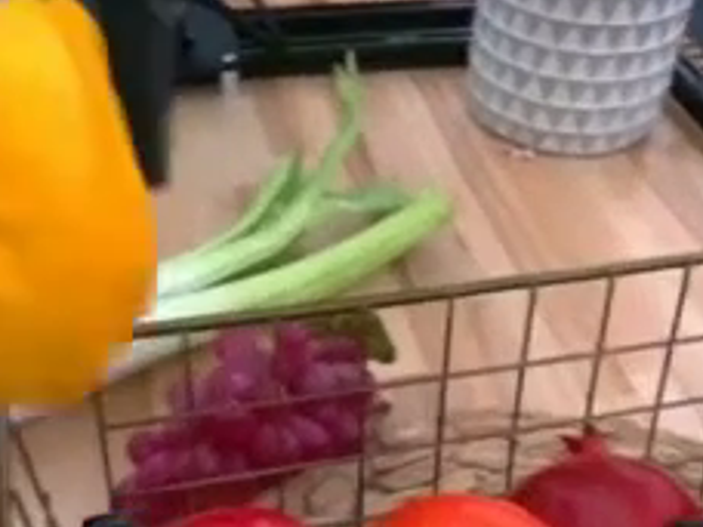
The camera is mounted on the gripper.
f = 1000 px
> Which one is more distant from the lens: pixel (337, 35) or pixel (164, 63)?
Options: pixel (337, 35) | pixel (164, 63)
pixel (337, 35)
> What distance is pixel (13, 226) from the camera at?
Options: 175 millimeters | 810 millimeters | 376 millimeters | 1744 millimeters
175 millimeters
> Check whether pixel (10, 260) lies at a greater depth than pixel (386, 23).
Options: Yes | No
No
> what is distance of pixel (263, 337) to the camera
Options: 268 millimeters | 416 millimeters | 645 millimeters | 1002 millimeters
416 millimeters
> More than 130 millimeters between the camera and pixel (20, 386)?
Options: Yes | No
Yes
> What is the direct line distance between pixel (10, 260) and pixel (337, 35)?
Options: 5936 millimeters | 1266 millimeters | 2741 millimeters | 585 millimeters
585 millimeters
